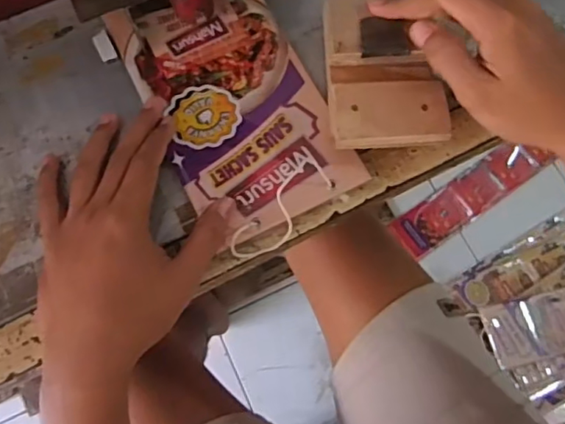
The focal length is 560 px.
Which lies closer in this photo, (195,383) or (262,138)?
(262,138)

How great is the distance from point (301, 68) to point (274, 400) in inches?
38.43

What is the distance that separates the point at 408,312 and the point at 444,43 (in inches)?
12.32

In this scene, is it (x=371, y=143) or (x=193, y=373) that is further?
(x=193, y=373)

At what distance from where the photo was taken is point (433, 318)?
1.894 feet

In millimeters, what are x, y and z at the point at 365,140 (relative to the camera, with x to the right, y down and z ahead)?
(57, -50, 384)

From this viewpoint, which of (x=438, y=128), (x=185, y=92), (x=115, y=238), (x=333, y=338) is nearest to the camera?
(x=115, y=238)

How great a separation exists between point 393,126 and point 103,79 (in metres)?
0.229

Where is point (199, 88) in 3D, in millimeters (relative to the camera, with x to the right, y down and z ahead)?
(-65, -96, 430)

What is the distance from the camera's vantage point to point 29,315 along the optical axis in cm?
38.6

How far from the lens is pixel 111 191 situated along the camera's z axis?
367mm

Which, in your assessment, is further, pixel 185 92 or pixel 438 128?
pixel 185 92

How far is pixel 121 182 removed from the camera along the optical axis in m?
0.368

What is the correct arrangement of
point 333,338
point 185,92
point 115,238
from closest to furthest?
point 115,238, point 185,92, point 333,338

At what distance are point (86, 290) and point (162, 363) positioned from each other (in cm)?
36.5

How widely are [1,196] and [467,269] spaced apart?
112.4cm

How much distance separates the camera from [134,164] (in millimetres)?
374

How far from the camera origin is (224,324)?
49.76 inches

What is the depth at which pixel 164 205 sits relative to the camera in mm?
407

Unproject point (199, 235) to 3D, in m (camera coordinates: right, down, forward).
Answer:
(-0.056, 0.015, 0.376)

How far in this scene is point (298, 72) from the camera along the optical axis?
0.436m

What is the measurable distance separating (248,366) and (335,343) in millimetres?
654

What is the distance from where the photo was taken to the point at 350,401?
60.7 centimetres
